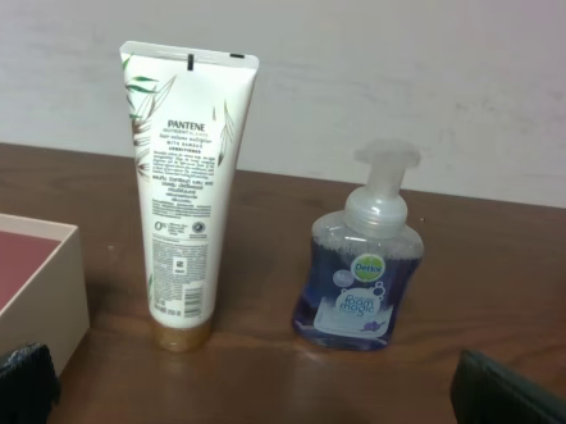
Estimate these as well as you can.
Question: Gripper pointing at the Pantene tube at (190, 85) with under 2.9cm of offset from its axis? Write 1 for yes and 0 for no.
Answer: 0

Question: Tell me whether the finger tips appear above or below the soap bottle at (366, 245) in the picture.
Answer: below

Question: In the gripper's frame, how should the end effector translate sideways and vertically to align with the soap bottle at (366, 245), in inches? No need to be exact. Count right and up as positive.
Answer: 3, -2

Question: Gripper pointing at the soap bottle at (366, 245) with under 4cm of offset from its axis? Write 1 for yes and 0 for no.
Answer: 0

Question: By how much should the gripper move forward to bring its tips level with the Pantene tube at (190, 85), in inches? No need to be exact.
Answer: 7

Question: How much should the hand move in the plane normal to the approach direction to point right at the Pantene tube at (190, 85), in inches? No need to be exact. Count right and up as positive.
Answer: -1, 2

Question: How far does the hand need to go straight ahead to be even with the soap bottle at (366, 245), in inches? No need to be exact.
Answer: 7

